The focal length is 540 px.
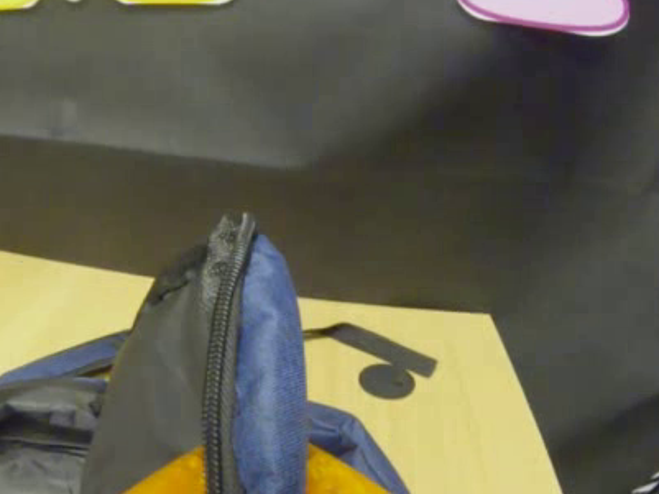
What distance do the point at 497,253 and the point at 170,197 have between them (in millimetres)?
345

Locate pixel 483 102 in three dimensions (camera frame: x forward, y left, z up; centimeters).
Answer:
(45.8, -14.2, 14.6)

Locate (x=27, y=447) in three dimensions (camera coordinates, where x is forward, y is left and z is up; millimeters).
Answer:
(315, 209, -164)

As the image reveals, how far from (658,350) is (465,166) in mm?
343

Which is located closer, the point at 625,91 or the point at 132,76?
the point at 625,91

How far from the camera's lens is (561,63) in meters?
0.429

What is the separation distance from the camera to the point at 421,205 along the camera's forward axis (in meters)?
0.522

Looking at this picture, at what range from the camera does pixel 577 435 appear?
2.002 ft

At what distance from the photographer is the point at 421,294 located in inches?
23.13

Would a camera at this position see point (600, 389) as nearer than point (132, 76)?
No

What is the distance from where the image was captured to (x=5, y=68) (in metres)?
0.500

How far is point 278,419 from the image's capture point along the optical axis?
12.4 centimetres

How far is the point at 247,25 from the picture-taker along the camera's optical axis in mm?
459

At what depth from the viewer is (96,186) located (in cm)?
54.1

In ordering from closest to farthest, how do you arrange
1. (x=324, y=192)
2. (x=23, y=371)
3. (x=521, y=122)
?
(x=23, y=371)
(x=521, y=122)
(x=324, y=192)

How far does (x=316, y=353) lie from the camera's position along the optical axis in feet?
1.687

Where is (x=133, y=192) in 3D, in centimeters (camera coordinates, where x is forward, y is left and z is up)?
(54.1, 20.4, 6.6)

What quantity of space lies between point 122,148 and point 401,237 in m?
0.303

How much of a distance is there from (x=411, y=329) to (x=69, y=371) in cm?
34.5

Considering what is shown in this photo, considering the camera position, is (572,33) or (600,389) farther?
(600,389)

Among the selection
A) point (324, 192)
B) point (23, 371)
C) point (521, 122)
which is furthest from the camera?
point (324, 192)

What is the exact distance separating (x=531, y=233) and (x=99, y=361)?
43.1cm
